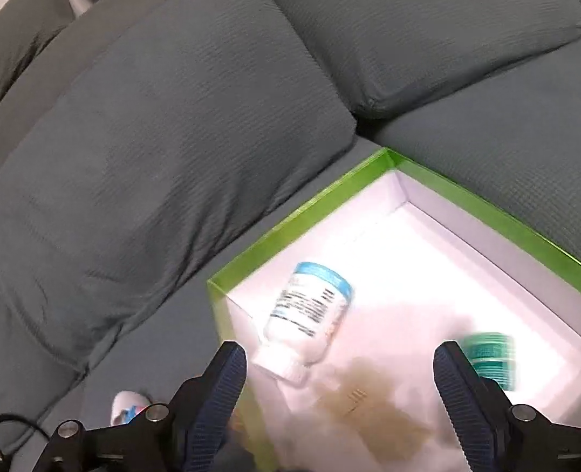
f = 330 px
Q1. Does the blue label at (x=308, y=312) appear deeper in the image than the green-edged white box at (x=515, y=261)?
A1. Yes

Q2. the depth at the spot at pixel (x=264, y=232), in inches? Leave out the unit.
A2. 17.2

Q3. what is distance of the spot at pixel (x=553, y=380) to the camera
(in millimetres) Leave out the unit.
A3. 134

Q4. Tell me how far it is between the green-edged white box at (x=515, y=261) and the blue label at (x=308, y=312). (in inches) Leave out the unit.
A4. 5.8

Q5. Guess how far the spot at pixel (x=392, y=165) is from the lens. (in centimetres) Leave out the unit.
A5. 28.1

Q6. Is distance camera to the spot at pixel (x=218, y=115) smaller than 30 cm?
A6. No

